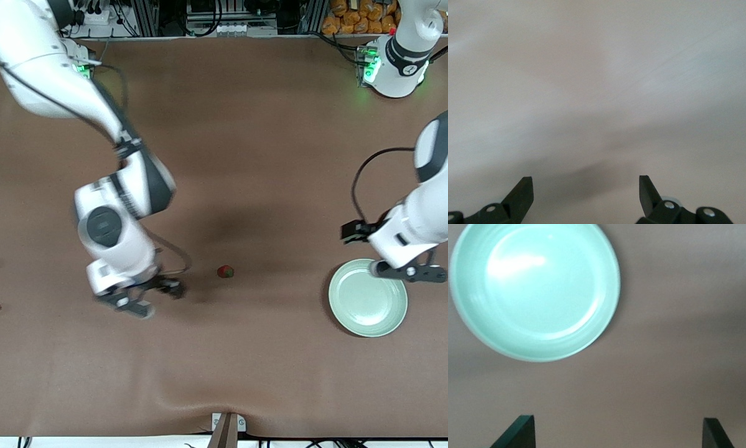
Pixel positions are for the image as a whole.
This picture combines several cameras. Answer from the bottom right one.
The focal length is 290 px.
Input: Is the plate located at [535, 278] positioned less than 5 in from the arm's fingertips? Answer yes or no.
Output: no
